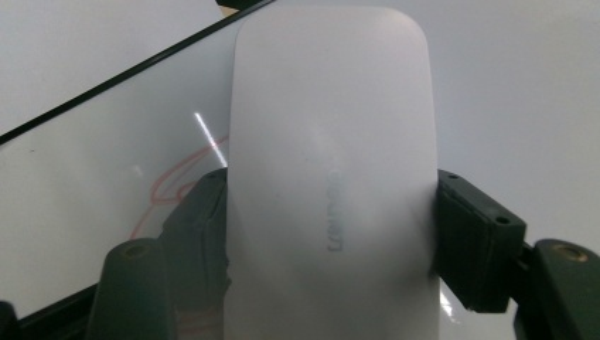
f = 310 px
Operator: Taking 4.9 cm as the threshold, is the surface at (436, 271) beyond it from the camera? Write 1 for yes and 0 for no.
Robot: 1
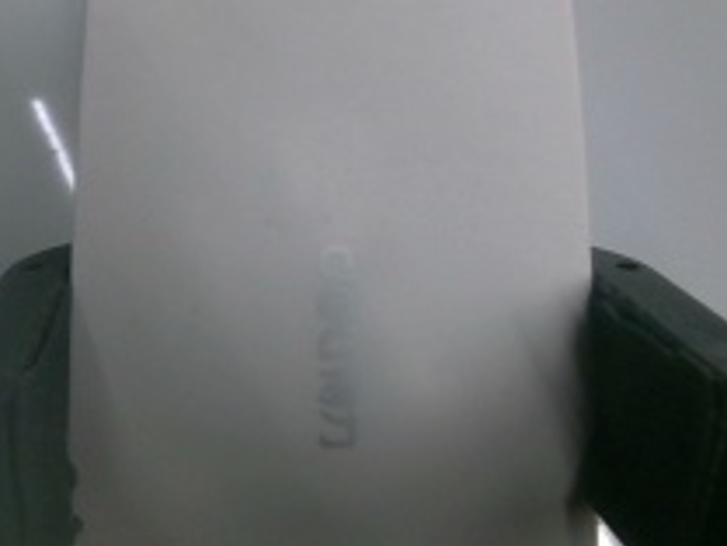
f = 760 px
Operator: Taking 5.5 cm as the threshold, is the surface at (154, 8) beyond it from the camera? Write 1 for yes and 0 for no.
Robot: 1
